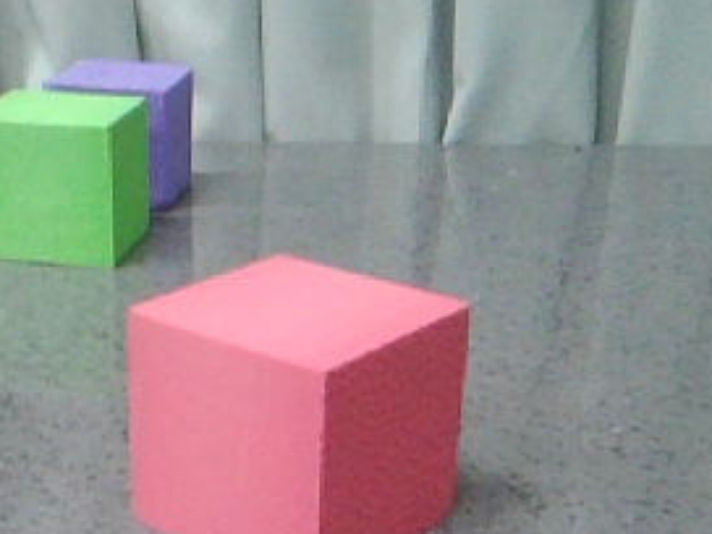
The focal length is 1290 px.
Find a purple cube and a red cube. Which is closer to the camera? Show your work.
Purple cube: pixel (163, 82), depth ≈ 61.0 cm
Red cube: pixel (297, 388), depth ≈ 28.6 cm
Comparison: 28.6 < 61.0
Answer: red cube
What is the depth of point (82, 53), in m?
0.74
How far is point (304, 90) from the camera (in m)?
0.74
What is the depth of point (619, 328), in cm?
47.4
